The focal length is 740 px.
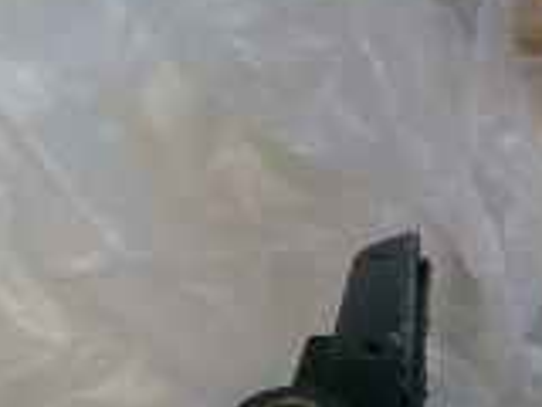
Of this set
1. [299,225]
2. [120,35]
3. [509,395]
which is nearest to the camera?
[509,395]

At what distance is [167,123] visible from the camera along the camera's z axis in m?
0.18

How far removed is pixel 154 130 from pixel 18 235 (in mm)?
38

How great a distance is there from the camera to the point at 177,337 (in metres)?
0.17

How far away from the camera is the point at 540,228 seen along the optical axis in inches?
6.20

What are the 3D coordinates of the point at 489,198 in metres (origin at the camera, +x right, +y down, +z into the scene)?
(0.050, -0.001, 0.162)

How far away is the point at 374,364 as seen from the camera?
2.94 inches

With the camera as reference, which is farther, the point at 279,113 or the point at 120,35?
the point at 120,35

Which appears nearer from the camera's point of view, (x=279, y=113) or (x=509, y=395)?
(x=509, y=395)

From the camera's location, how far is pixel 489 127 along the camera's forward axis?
16.6 centimetres

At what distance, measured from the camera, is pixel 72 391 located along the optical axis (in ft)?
0.53

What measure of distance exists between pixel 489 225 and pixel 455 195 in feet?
0.03

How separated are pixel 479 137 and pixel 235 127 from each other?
0.186 ft

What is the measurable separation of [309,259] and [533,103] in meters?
0.07

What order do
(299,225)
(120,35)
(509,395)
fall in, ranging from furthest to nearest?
(120,35), (299,225), (509,395)

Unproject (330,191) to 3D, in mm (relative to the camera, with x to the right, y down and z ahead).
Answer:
(14, -3, 169)

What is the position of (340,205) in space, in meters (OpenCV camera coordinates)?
(0.016, 0.000, 0.167)

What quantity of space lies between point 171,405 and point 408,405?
0.310ft

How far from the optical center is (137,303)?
17.1cm

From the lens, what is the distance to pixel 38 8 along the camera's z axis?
0.21 m

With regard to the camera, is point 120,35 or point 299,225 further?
point 120,35

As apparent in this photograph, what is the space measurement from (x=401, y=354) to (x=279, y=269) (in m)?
0.09

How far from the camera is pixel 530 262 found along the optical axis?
156 millimetres
